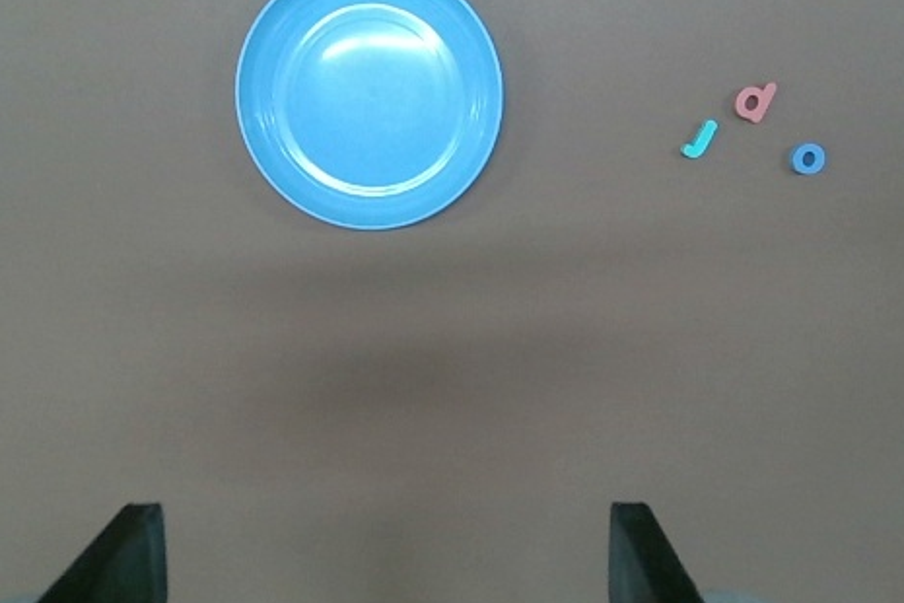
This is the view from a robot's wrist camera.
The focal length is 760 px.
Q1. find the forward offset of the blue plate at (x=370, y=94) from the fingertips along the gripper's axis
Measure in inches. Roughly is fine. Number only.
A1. 17

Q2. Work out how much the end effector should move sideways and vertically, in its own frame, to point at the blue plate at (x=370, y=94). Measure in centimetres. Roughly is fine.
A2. left by 4, up by 13

